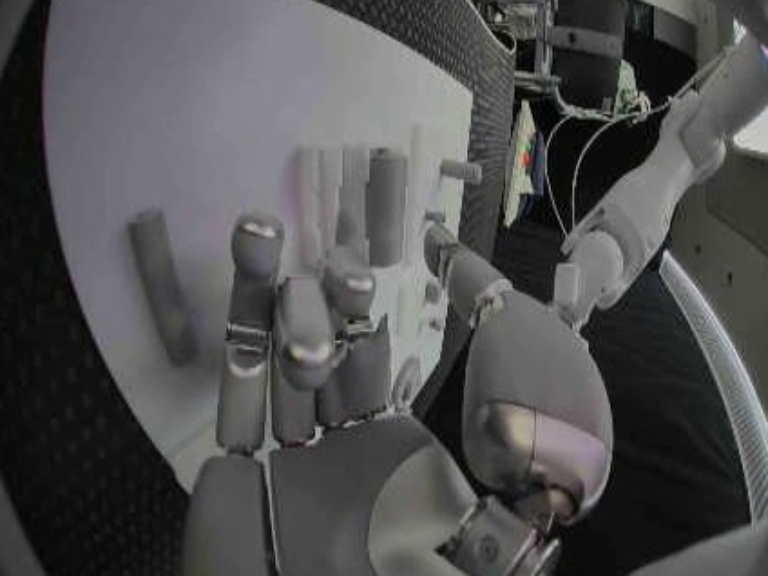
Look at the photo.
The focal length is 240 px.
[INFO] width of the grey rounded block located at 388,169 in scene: 2.4 centimeters
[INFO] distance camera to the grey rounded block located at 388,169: 14.0 centimeters
